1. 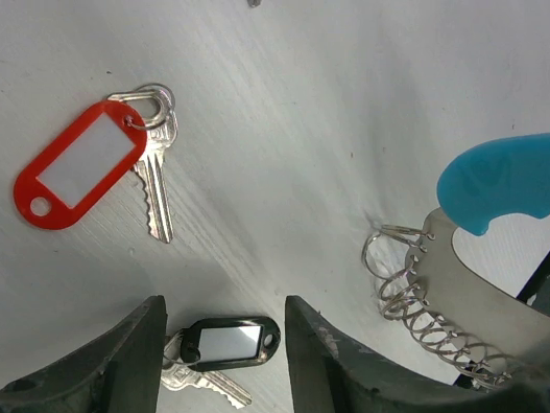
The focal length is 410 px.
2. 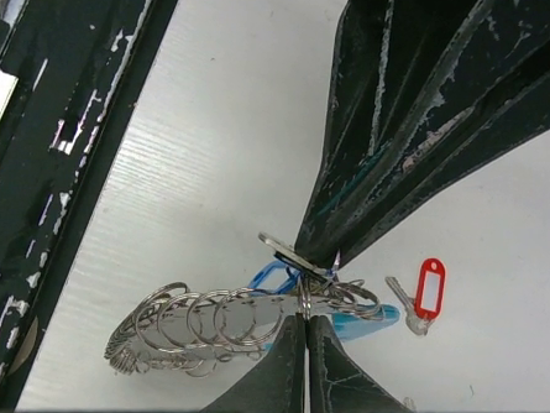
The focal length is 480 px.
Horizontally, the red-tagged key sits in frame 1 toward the left.
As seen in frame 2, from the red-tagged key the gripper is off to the left.
